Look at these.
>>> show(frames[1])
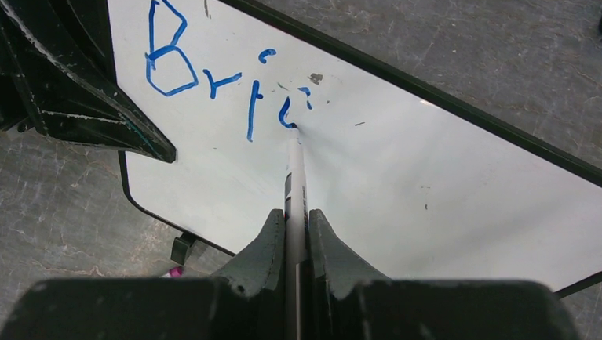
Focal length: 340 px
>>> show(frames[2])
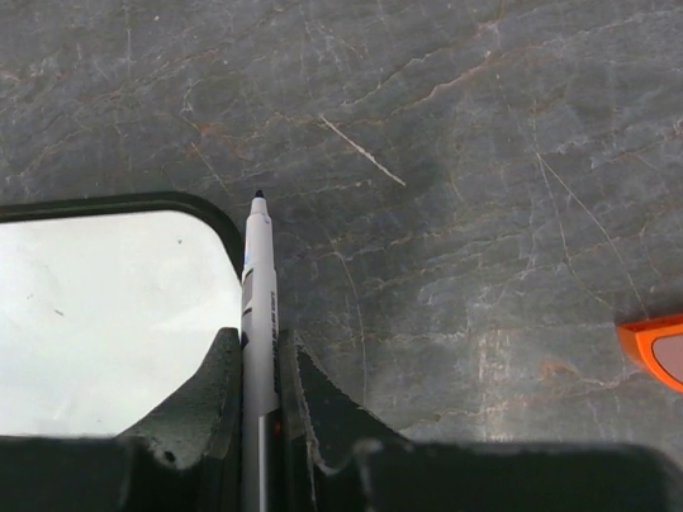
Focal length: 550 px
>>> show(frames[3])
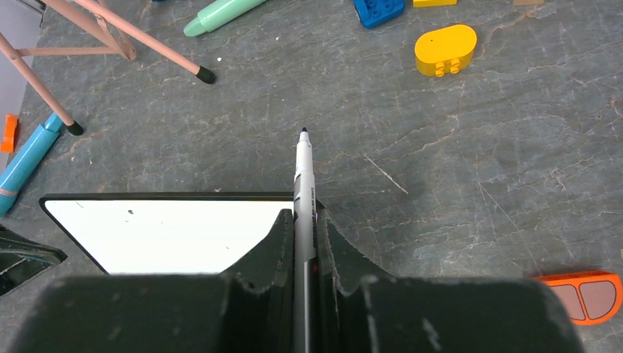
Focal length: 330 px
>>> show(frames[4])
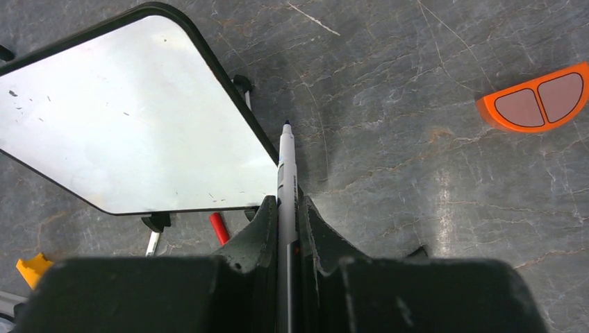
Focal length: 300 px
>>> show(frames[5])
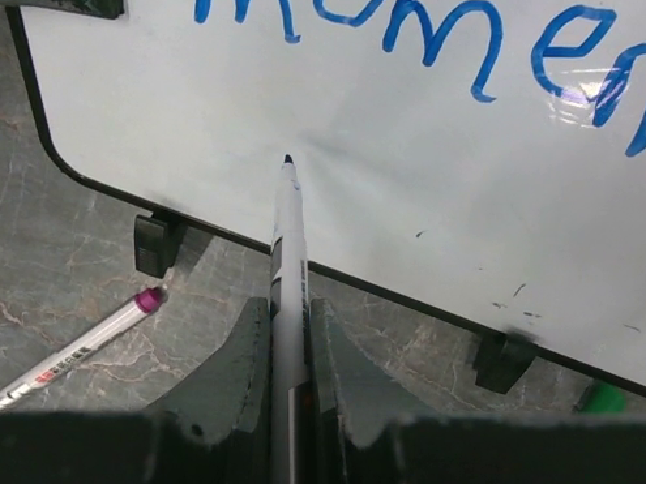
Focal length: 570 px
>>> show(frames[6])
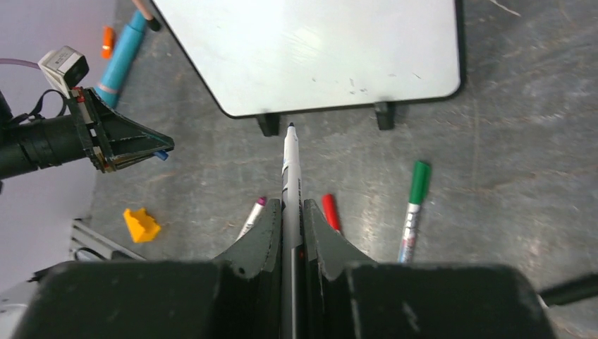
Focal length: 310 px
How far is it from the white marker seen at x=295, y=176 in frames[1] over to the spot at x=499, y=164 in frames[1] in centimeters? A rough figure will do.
9 centimetres
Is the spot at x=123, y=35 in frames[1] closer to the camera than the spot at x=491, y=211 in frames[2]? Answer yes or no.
Yes
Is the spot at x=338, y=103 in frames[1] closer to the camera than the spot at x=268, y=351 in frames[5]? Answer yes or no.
No
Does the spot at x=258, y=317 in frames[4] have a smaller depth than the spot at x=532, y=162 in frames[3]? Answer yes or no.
Yes
